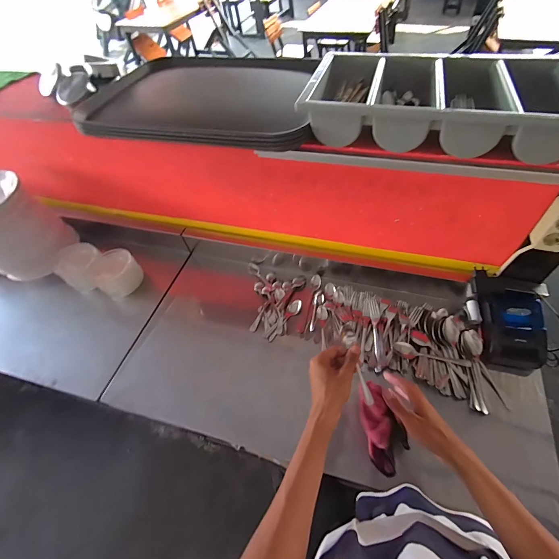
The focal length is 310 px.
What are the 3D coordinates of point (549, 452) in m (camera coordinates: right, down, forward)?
(0.538, 0.341, 0.586)

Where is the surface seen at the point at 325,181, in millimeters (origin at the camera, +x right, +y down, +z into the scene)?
(108, -230, 682)

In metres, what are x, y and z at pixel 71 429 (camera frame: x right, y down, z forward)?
(-1.070, 0.771, 1.759)

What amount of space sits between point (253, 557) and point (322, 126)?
0.645 metres

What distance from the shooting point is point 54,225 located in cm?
110.3

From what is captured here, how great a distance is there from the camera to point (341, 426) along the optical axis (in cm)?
83.5

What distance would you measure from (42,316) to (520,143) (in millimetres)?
1384

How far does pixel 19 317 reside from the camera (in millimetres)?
1094

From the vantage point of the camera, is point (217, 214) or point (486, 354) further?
point (217, 214)

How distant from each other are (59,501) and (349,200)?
1.936m

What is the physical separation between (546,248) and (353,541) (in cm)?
63.6

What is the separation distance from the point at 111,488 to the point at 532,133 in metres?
2.034

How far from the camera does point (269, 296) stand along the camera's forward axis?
897 millimetres

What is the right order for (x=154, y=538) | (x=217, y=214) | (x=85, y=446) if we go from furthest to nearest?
(x=85, y=446) > (x=154, y=538) > (x=217, y=214)

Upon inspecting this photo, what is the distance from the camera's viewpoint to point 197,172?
0.864 meters

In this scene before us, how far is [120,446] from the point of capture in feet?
5.417

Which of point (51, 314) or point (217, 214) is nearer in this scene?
point (217, 214)

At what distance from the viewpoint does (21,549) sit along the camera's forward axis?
1.530m

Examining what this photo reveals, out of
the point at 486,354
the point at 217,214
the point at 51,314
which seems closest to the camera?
the point at 486,354

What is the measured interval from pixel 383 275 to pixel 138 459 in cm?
148.2

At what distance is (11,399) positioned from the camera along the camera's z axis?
5.888 feet

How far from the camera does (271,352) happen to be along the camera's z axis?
819mm
